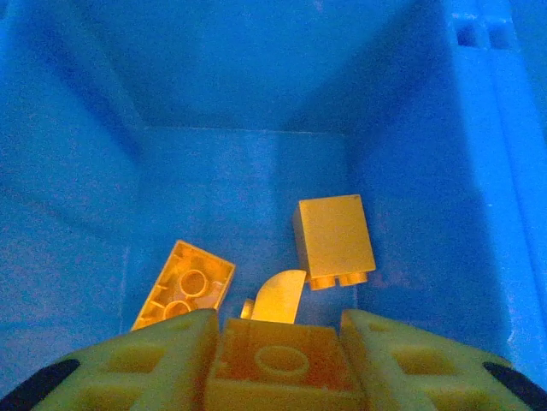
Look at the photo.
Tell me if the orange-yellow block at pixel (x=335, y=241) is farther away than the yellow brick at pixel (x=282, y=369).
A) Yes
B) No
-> A)
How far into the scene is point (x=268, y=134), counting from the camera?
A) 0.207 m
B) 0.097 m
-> A)
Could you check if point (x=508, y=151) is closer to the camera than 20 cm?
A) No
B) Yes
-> B)
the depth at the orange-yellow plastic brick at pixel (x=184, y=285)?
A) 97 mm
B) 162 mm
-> B)
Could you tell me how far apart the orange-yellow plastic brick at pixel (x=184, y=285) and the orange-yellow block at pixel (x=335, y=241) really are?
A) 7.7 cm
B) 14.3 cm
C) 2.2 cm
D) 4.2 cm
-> A)
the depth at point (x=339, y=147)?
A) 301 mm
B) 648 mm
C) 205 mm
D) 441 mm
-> C)
